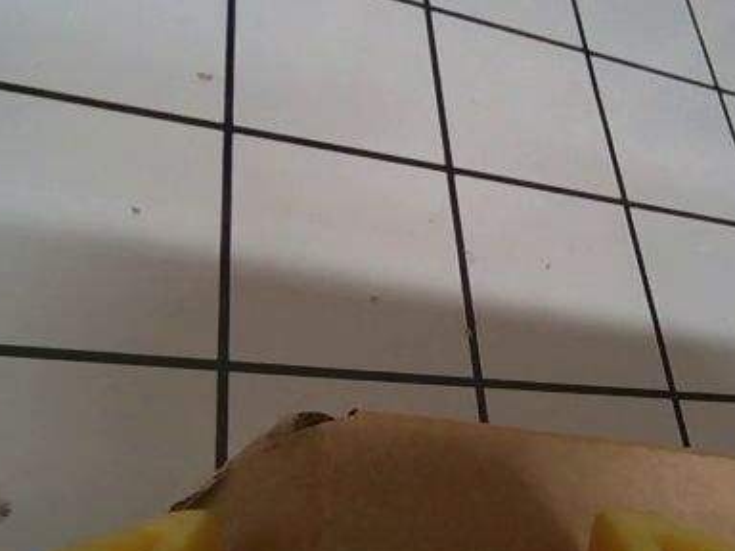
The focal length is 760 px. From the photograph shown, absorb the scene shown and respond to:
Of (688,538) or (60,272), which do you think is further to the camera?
(60,272)

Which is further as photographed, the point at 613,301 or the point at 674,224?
the point at 674,224

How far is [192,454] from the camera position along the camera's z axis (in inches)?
9.51

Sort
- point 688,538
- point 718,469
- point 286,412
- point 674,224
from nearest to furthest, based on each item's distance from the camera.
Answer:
point 688,538, point 718,469, point 286,412, point 674,224

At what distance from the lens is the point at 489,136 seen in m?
0.358

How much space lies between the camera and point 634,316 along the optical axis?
34.2cm

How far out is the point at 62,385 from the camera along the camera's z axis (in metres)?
0.236

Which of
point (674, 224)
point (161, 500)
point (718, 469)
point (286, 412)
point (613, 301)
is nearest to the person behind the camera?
point (718, 469)

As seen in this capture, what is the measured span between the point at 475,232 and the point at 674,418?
119mm

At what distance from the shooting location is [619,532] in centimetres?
8.3

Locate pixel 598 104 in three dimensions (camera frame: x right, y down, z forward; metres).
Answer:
(0.124, -0.092, 0.402)

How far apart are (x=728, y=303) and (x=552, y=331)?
0.114 meters

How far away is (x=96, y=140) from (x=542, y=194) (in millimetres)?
197

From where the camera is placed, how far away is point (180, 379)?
0.824ft

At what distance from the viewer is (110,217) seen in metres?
0.267

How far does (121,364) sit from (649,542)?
199 mm

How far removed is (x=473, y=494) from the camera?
91 millimetres

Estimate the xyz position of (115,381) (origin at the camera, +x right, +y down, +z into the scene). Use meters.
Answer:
(-0.080, 0.034, 0.243)

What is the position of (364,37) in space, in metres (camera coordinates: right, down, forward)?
(-0.001, -0.112, 0.356)

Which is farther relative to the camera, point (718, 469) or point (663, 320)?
point (663, 320)

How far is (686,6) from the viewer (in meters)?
0.485

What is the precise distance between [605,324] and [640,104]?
5.97 inches

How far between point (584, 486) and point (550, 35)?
36.1 centimetres
